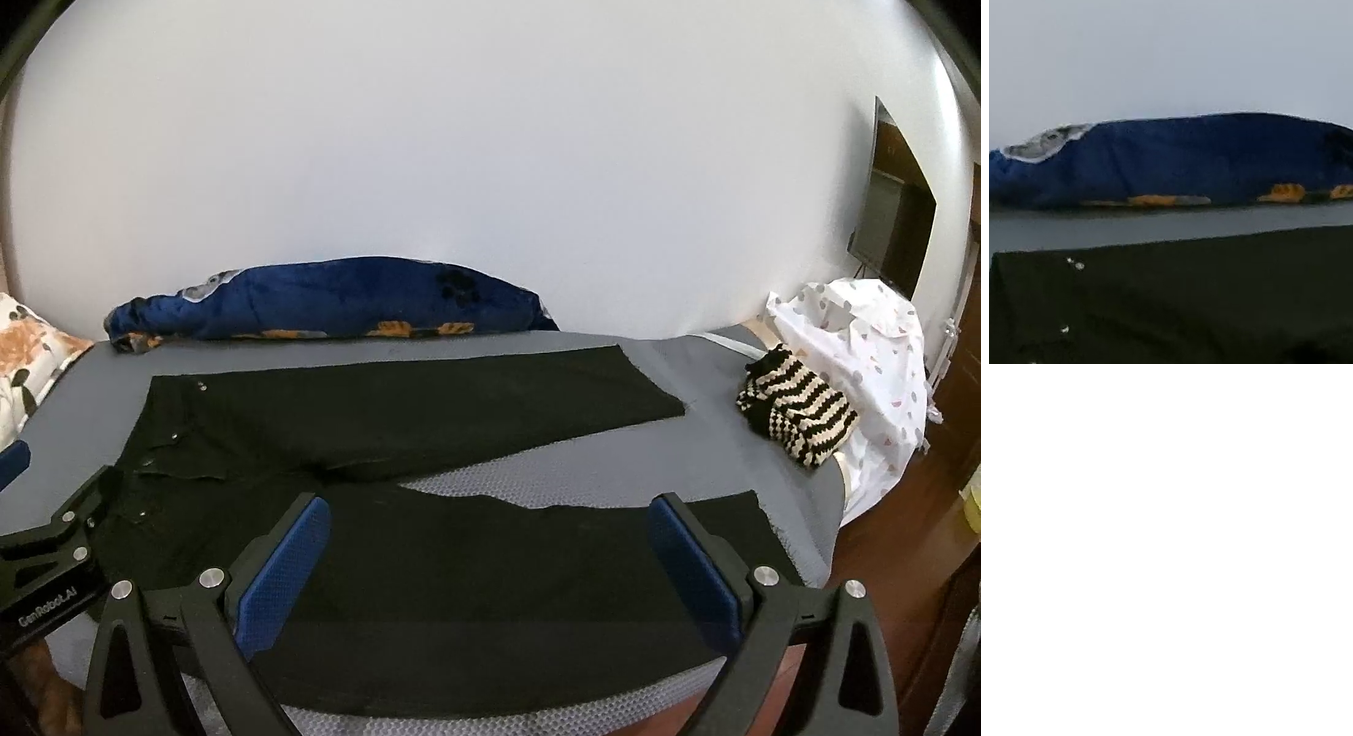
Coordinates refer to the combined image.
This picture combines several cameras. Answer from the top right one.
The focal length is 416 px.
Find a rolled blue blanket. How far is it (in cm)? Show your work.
Pixel: (1154, 159)
Endpoints: (1148, 119), (1153, 208)
Size in pixels = sqrt((1153 - 1148)^2 + (208 - 119)^2) = 89 px
Physical size ≈ 12.2 cm
Depth = focal length * physical size / size in pixels = 416 * 12.2 / 89 = 57.0 cm
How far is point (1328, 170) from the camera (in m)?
0.56
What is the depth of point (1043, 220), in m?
0.57
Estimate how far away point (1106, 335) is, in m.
0.36
